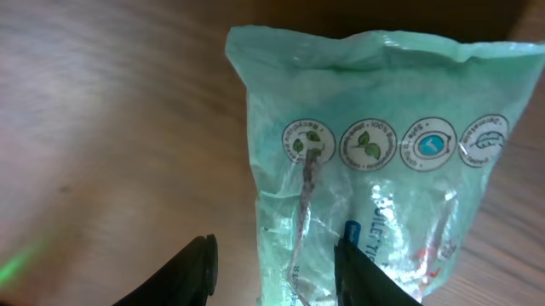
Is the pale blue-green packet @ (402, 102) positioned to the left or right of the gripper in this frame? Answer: Right.
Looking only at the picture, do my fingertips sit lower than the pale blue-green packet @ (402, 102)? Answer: Yes.
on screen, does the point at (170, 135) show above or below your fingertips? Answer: Above.
